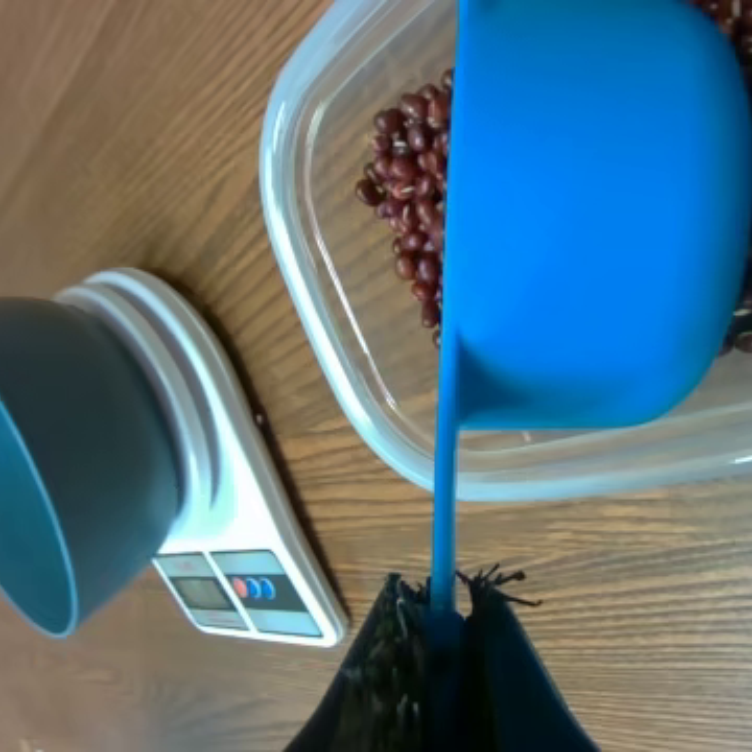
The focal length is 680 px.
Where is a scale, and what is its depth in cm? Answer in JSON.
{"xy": [239, 565], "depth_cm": 36.4}
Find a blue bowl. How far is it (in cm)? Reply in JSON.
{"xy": [30, 400], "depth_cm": 26.1}
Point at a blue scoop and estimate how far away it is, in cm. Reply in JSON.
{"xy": [600, 118], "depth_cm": 10.0}
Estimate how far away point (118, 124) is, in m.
0.338
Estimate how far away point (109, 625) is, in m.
0.587
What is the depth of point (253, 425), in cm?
33.3
